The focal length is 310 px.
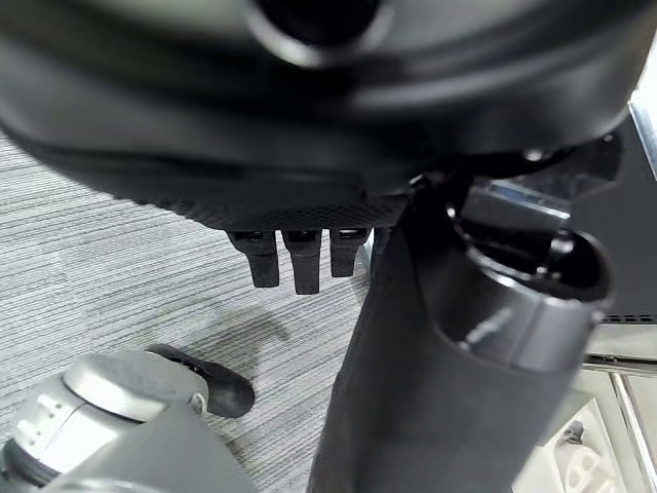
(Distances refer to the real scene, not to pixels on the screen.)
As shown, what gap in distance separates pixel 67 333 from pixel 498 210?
0.64 m

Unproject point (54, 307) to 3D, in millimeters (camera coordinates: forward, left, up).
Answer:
(487, 451, -76)

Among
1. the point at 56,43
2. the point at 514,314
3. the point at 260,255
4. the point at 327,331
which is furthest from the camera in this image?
the point at 327,331

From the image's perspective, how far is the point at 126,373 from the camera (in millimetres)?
181

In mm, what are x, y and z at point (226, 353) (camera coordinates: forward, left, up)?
(575, 216, -175)

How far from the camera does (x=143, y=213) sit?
0.54 metres

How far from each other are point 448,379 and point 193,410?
204 mm

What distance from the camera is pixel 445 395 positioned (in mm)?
74

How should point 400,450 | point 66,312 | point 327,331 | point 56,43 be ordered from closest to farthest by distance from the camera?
point 56,43 < point 400,450 < point 66,312 < point 327,331

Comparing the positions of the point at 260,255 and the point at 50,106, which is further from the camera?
the point at 260,255

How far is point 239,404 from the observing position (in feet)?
1.74

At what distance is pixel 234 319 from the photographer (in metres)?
0.58

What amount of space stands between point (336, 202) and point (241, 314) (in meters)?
0.56

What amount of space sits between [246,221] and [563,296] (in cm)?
8.1

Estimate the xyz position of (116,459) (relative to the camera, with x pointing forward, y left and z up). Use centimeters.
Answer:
(14.9, 10.9, -9.6)

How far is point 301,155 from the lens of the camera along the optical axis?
0.202 ft

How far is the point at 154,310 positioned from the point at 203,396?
0.34 meters

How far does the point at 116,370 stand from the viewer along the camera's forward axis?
0.581ft

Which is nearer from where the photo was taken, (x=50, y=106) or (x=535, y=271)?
(x=50, y=106)

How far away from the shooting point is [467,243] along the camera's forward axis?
64 millimetres

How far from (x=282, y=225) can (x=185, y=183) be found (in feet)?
0.12

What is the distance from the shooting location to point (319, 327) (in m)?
0.65
